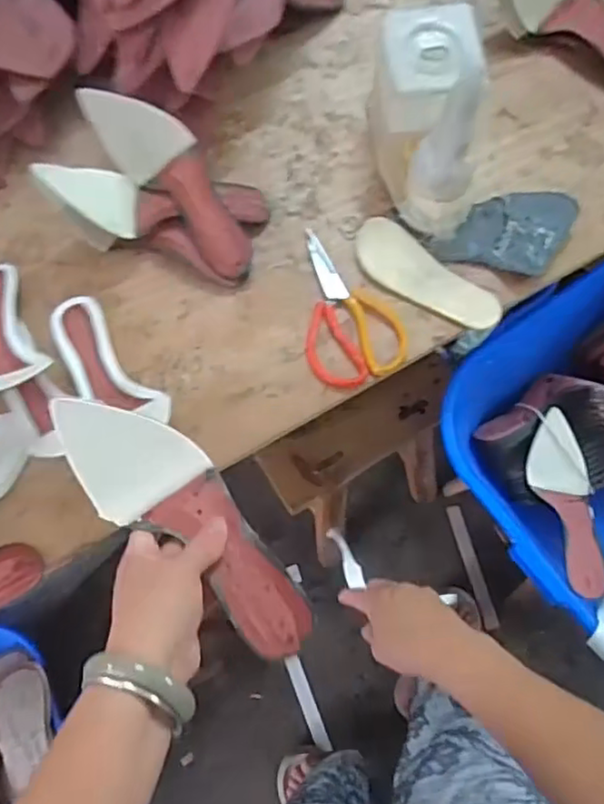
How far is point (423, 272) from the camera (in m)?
0.715
